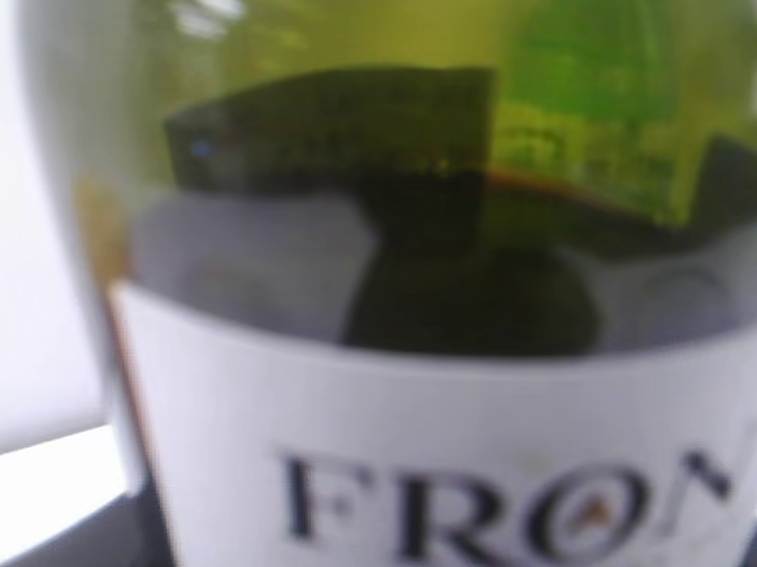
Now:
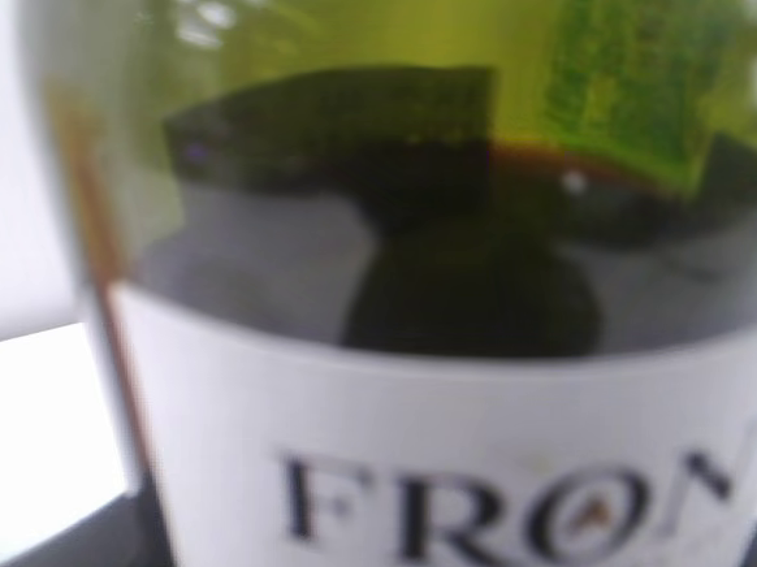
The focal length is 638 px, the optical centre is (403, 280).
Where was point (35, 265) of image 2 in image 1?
[47, 383]
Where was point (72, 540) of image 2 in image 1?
on the gripper
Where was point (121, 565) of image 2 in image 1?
on the gripper
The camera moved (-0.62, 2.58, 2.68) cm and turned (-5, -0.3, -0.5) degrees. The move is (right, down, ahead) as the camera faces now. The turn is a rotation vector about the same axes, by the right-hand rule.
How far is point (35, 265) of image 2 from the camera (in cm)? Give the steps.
Same point in image 1: (47, 383)
Lens distortion: small
With the camera's turn undone = (47, 383) rotated by (5, 0.3, 0.5) degrees = (54, 323)
Parallax in y = 323 - 265 = 58 px
Pixels from centre = 323 - 280 = 43 px
Depth = (focal length * move down - pixels from centre * move ahead) / parallax = (638 * 2.58 - 43 * 2.68) / 58 = (1646.04 - 115.24) / 58 = 1530.8 / 58 = 26.4 cm
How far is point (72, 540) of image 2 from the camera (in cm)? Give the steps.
Same point in image 1: it moves with the camera, so can't triangulate
Depth ≈ 7.5 cm
